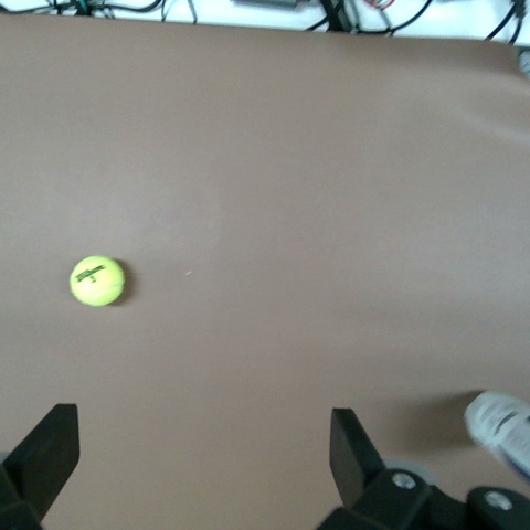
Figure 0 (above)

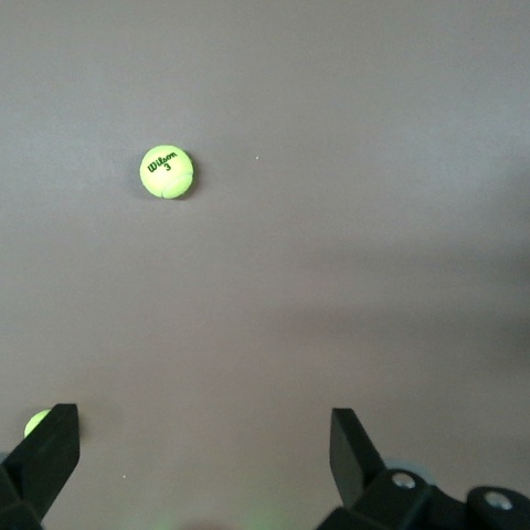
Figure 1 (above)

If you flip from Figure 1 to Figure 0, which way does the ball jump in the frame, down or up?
Down.
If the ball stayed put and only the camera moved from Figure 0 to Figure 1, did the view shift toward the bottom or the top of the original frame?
The bottom.
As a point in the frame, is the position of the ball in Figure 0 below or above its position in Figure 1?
Below.
